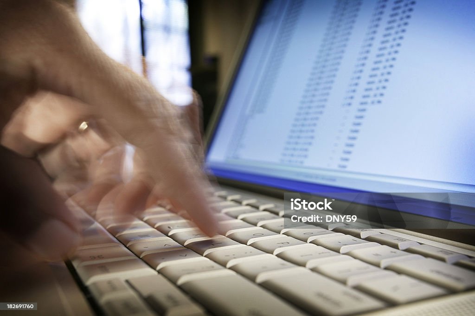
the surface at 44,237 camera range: 14.1 cm
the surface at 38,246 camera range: 13.9 cm
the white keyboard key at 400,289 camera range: 10.8 cm
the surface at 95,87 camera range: 15.9 cm
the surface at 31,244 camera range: 14.0 cm
